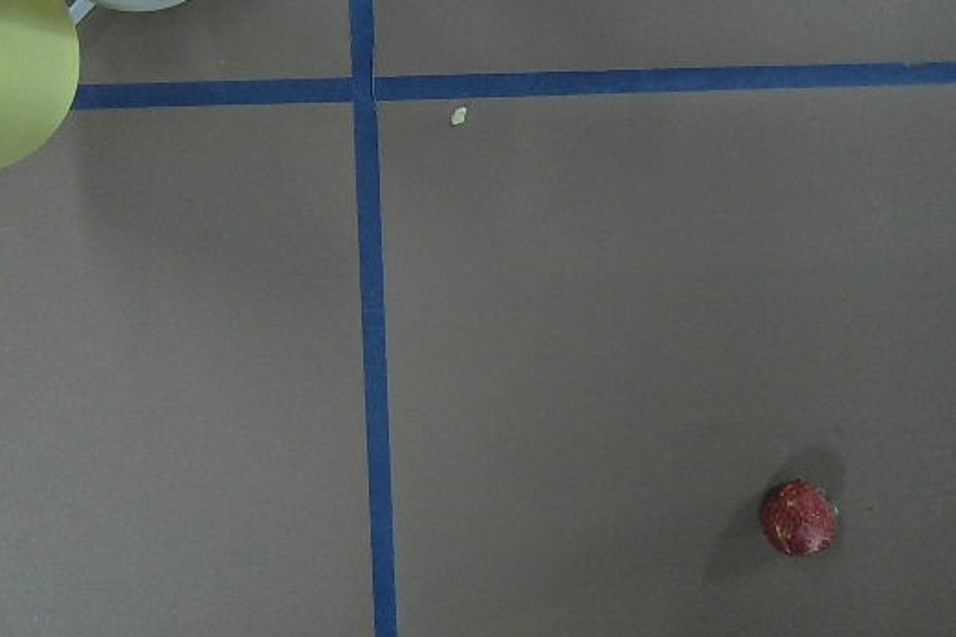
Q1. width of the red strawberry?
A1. approximately 30 mm

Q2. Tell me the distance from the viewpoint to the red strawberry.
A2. approximately 357 mm

